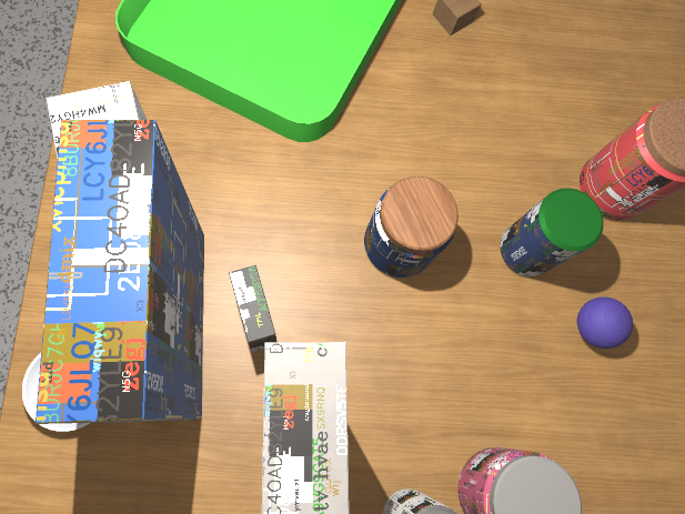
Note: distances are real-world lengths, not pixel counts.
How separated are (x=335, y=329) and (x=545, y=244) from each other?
23.8 centimetres

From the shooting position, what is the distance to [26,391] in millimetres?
621

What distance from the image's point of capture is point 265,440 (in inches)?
14.88

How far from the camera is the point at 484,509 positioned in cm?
56.7

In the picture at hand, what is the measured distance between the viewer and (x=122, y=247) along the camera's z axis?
400mm

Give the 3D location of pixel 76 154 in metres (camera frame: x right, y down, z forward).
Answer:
(-0.179, -0.068, 0.412)

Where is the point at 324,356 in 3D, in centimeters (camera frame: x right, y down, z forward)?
(-1.1, 6.3, 39.4)

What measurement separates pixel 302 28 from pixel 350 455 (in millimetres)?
514

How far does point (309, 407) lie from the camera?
38.5 cm

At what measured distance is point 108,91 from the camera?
0.531 metres

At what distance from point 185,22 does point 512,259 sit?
1.603 ft

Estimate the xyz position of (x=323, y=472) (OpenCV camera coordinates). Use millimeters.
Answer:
(-11, 130, 377)

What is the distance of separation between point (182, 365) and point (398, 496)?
256 mm

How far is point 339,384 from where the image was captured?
1.281ft

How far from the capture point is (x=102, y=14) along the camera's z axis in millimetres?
756

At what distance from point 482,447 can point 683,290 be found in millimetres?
309

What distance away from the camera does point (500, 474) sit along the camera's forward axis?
0.561 meters
